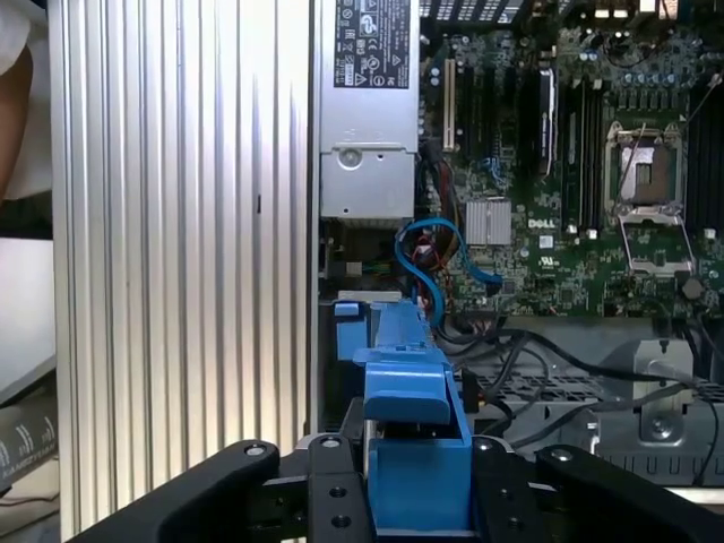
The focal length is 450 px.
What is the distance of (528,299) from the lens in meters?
0.447

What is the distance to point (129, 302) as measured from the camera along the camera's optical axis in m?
0.457

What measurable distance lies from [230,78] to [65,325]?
1.003 ft

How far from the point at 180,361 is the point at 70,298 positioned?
0.432 feet

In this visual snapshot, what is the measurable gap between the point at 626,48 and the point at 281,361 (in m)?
0.456

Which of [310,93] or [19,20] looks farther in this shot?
[19,20]

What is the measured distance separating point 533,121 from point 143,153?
0.381 m

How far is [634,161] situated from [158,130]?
476 millimetres

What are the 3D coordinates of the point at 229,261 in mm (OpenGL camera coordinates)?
(-135, 16, -458)

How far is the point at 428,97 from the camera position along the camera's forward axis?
0.432 m

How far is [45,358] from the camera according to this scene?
0.549 metres

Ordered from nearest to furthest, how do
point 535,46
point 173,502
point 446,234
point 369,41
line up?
point 173,502
point 369,41
point 446,234
point 535,46

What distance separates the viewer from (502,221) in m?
0.436

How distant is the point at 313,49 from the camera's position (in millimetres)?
295

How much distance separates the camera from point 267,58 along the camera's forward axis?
45.4 cm

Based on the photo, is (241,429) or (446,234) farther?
(241,429)

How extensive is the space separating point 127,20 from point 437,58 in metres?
0.318

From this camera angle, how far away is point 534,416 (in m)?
0.371

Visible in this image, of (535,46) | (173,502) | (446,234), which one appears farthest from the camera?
(535,46)

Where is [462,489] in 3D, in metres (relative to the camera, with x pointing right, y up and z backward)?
(0.024, -0.050, -0.105)

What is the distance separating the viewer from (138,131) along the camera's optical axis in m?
0.453

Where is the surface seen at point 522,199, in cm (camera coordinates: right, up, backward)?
(15.9, 7.7, -44.1)

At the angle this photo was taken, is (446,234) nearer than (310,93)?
No
